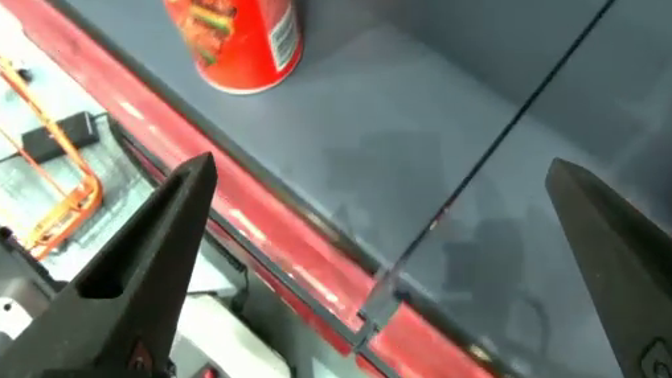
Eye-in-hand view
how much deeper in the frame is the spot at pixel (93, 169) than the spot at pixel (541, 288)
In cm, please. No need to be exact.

126 cm

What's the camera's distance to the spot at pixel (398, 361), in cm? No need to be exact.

24 cm

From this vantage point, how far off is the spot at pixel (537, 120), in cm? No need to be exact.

26 cm

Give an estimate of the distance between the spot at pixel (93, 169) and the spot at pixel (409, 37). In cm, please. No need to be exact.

147 cm

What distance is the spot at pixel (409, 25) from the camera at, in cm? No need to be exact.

29 cm

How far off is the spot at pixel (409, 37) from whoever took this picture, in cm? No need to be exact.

29 cm

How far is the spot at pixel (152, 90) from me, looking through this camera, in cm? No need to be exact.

29 cm

